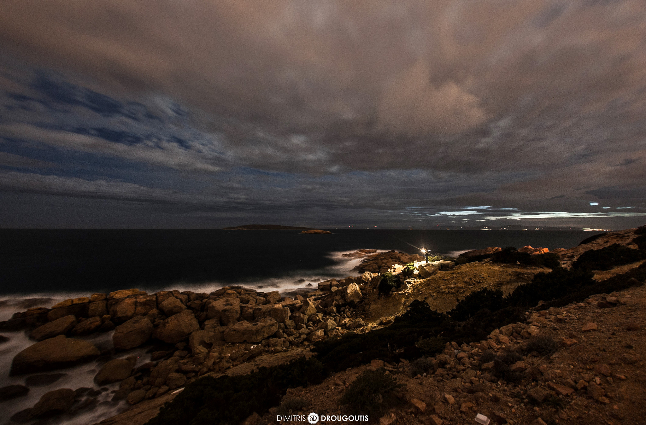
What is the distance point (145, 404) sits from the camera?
9.94 m

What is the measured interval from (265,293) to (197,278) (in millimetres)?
17734

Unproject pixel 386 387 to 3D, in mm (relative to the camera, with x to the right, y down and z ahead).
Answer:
(1630, 4509, 5762)

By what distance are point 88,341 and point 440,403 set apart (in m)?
23.6

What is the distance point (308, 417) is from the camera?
5406 mm

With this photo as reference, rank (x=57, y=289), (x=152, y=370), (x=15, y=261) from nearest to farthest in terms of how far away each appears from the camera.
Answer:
(x=152, y=370) < (x=57, y=289) < (x=15, y=261)

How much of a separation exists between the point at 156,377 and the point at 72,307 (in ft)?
44.7

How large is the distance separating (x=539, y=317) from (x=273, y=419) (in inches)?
386

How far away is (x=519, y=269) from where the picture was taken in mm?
18391

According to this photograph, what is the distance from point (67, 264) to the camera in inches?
1861

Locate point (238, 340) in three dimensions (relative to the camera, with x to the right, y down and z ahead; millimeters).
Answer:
(-5645, 8600, 14953)

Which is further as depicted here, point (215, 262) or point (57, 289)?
point (215, 262)

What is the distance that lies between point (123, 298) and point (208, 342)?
11557 mm

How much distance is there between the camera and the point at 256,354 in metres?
14.0

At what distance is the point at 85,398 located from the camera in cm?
1161

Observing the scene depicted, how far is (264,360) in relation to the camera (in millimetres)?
11461

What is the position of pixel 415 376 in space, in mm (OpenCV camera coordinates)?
(2697, 4783, 6512)

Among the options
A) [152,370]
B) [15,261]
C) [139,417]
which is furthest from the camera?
[15,261]

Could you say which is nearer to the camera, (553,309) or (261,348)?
(553,309)

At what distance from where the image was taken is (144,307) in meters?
19.6

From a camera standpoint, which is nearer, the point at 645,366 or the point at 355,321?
the point at 645,366

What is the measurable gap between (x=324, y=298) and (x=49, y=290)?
129 ft

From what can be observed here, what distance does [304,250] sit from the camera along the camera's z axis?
2923 inches
